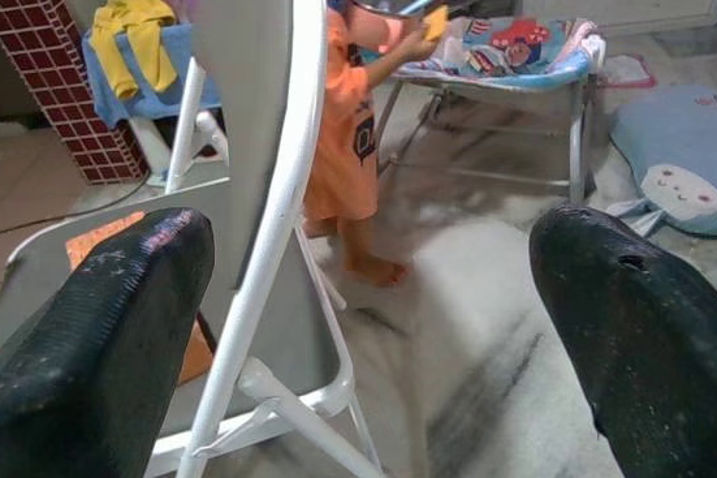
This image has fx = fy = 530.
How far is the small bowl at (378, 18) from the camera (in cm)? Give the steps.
Actual size ≈ 11.4 cm
Edges: (346, 18), (420, 18)
Size in the image = 420 − 346 = 74 px
Depth = focal length × actual size / size in the image = 530 × 11.4 / 74 = 81.6 cm
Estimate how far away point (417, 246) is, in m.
1.124
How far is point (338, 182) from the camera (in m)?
0.922
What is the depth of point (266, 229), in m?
0.333
